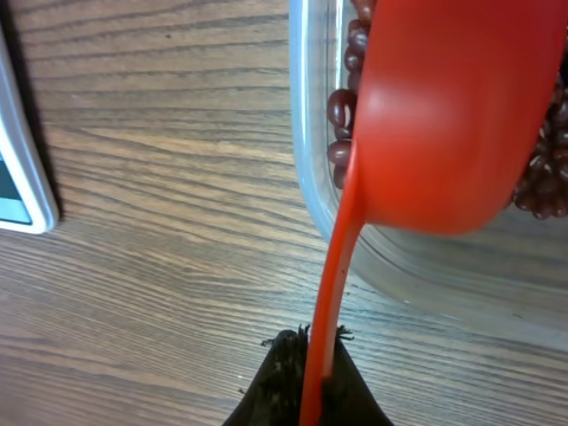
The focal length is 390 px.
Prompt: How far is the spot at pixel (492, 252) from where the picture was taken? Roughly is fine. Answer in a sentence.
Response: The spot at pixel (492, 252) sits about 0.15 meters away.

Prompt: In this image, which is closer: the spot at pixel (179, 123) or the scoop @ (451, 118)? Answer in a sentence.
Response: It's the scoop @ (451, 118).

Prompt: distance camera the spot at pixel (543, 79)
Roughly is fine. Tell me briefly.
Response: Around 0.08 meters.

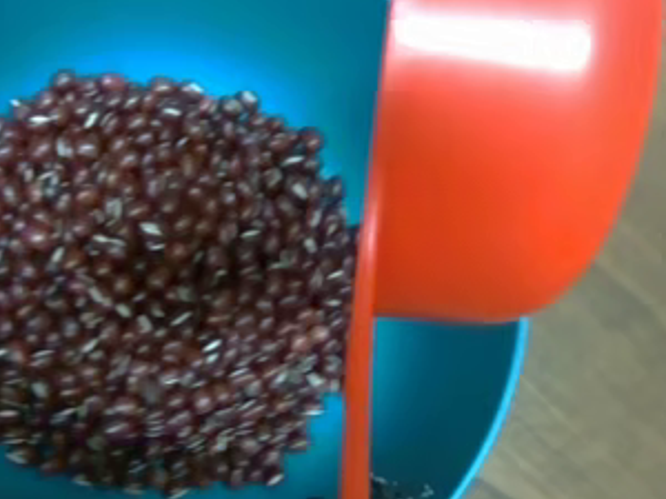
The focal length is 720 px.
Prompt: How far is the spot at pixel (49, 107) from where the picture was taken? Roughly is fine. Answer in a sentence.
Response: The spot at pixel (49, 107) sits about 0.20 meters away.

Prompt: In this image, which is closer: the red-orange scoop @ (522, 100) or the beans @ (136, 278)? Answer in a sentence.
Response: It's the red-orange scoop.

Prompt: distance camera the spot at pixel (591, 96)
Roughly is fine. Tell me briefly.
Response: Around 0.09 meters.

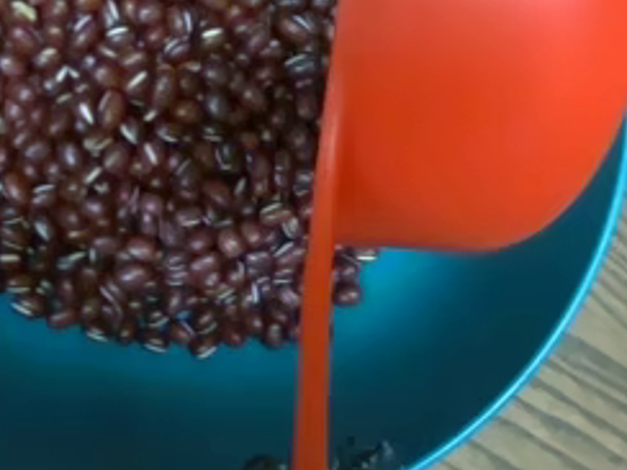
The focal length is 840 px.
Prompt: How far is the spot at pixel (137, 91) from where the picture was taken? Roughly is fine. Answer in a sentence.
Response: The spot at pixel (137, 91) sits about 0.18 meters away.

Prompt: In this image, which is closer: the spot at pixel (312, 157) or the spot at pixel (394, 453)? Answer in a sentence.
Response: It's the spot at pixel (394, 453).

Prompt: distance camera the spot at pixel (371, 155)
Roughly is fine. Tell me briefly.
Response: Around 0.09 meters.

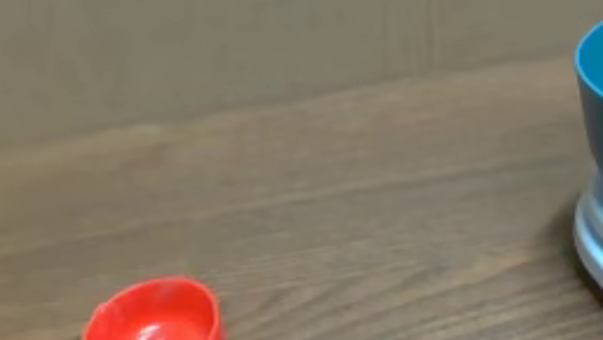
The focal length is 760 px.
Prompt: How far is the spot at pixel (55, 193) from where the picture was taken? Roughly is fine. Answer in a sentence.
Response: The spot at pixel (55, 193) sits about 0.52 meters away.

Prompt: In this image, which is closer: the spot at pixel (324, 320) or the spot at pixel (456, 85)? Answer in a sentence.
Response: It's the spot at pixel (324, 320).

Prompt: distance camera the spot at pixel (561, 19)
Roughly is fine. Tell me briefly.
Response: Around 0.62 meters.

